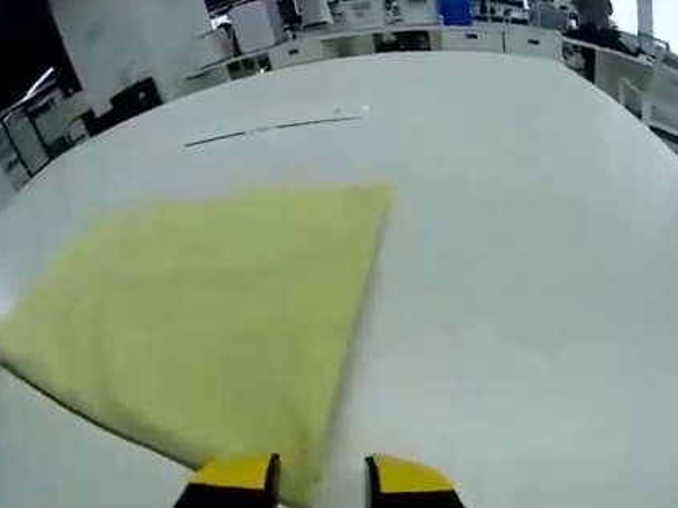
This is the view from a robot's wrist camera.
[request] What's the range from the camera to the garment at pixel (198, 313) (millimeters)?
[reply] 196
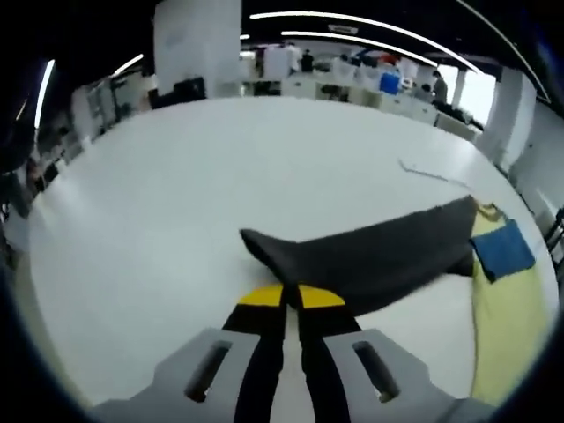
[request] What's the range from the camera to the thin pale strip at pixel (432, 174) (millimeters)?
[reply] 334
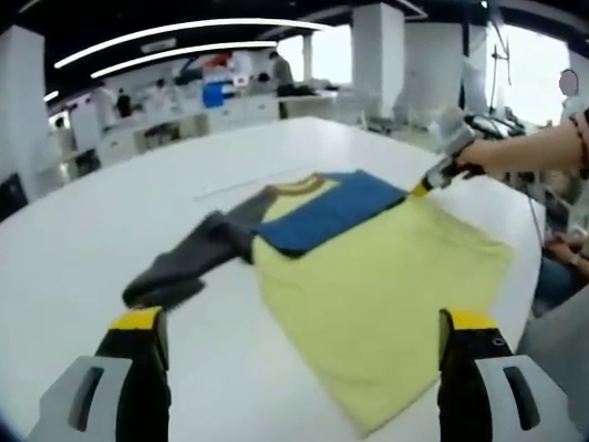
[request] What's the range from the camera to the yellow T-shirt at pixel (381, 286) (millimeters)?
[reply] 260
